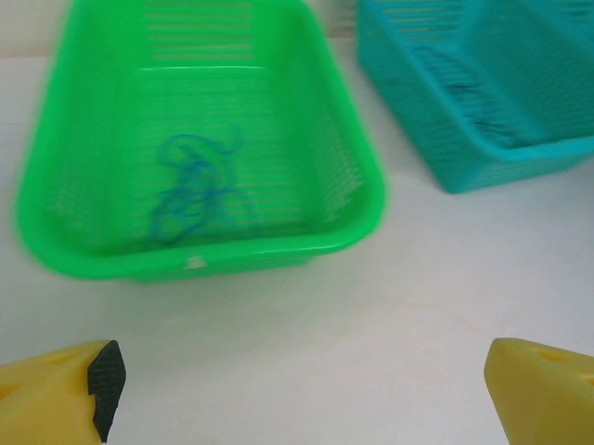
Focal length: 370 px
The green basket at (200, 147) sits fourteen inches from the gripper's fingertips.
